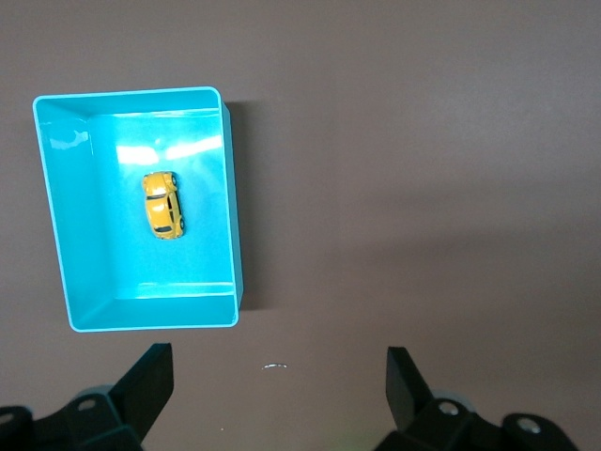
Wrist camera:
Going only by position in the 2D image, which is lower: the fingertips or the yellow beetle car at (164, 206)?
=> The fingertips are lower in the 2D image.
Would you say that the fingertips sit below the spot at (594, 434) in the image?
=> No.
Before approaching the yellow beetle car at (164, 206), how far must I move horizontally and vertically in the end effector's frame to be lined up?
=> Shift 19.9 cm left and 6.3 cm up.
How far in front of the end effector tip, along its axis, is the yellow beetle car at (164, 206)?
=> It's 38.9 cm.
